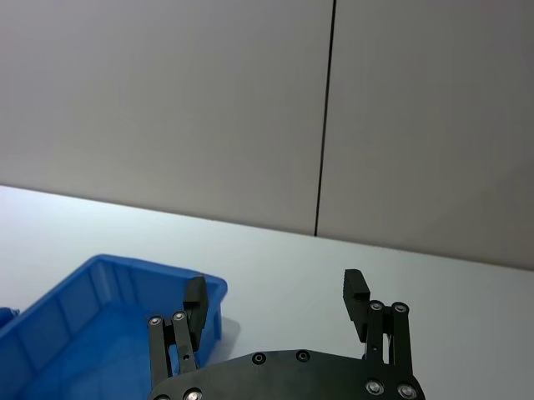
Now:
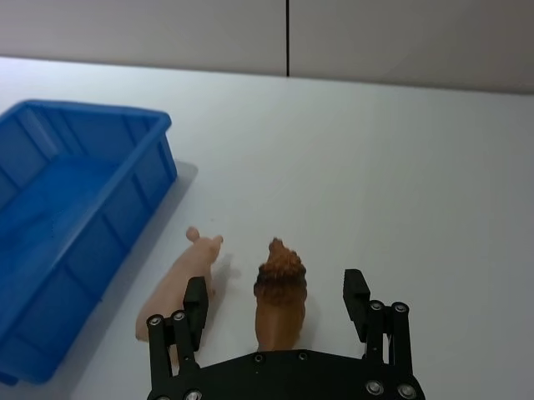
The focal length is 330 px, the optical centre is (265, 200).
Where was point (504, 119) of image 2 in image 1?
[516, 294]
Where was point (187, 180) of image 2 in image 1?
[230, 339]
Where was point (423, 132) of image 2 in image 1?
[445, 303]
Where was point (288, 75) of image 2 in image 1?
[316, 233]
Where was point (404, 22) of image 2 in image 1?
[418, 204]
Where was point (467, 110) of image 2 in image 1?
[481, 281]
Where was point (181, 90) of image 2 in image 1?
[222, 241]
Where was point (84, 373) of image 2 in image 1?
out of view
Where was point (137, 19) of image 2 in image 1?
[190, 180]
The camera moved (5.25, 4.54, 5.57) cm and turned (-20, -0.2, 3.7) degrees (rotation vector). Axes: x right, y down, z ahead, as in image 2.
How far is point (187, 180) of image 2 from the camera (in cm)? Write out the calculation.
Same point in image 1: (230, 339)
Lens distortion: small
Without the rotation = (230, 339) rotated by (20, 0.2, -3.7) degrees = (239, 218)
Parallax in x = 239 - 187 = 52 px
Pixels from centre = 239 - 265 = -26 px
Depth = (focal length · move right - pixels from centre · move ahead) / parallax = (330 · 5.25 - (-26) · 5.57) / 52 = (1732.5 - (-144.82)) / 52 = 1877.32 / 52 = 36.1 cm
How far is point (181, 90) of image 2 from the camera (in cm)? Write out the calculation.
Same point in image 1: (222, 241)
Lens distortion: small
Without the rotation = (222, 241) rotated by (20, 0.2, -3.7) degrees = (221, 127)
Parallax in x = 221 - 181 = 40 px
Pixels from centre = 221 - 265 = -44 px
Depth = (focal length · move right - pixels from centre · move ahead) / parallax = (330 · 5.25 - (-44) · 5.57) / 40 = (1732.5 - (-245.08)) / 40 = 1977.58 / 40 = 49.4 cm
